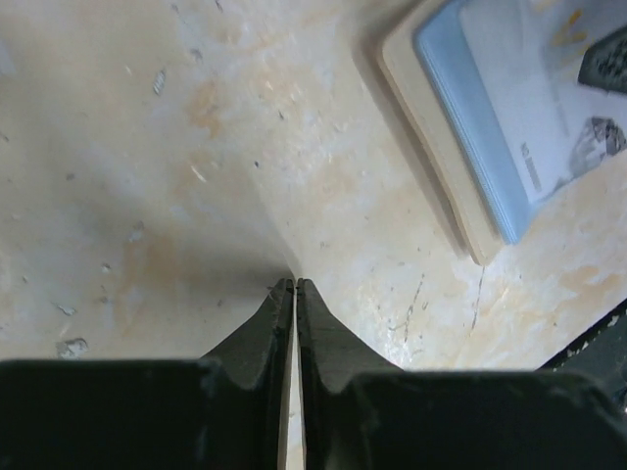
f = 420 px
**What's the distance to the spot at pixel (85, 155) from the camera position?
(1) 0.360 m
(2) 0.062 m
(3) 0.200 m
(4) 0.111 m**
(4)

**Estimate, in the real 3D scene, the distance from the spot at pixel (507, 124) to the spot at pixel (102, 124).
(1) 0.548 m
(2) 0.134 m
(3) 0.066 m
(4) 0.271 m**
(2)

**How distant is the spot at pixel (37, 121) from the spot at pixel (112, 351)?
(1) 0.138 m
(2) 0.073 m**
(2)

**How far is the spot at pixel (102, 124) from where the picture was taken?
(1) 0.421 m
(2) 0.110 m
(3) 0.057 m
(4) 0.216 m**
(2)

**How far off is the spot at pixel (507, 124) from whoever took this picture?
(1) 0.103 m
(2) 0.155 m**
(2)

